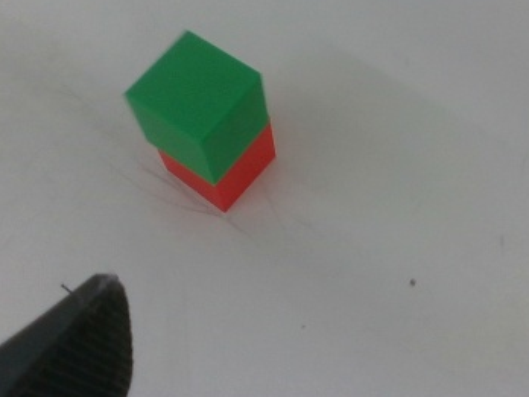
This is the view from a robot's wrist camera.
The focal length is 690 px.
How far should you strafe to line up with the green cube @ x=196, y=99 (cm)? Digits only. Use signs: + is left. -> +6.1
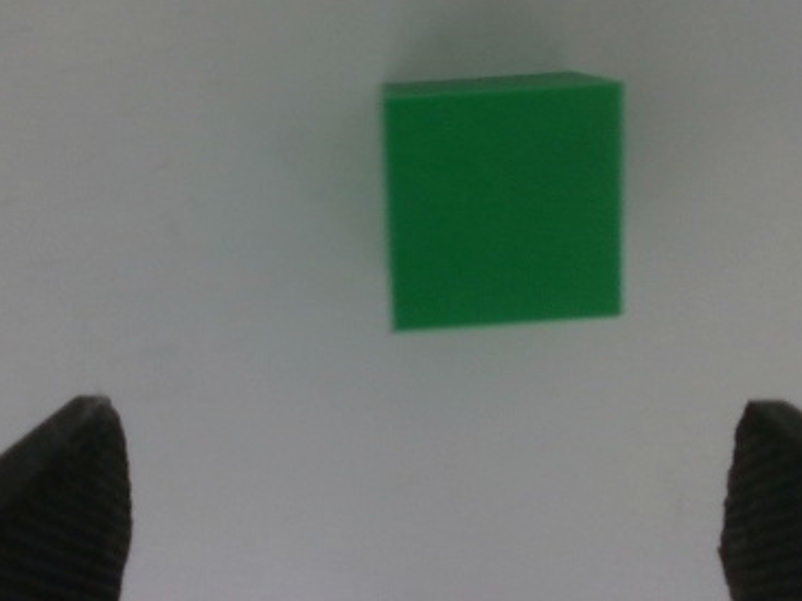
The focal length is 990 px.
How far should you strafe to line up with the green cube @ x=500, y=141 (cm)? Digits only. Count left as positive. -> -1.8
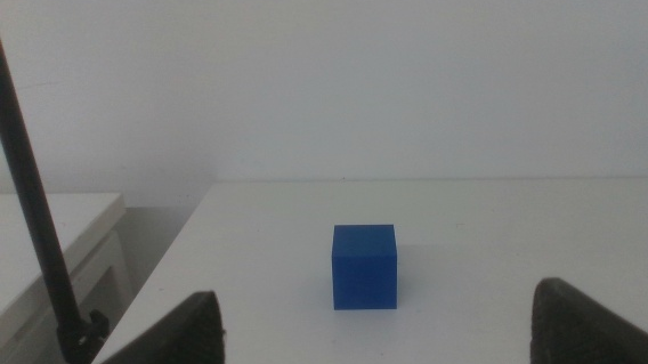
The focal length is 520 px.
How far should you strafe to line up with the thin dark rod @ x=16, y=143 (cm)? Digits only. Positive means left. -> +27.1
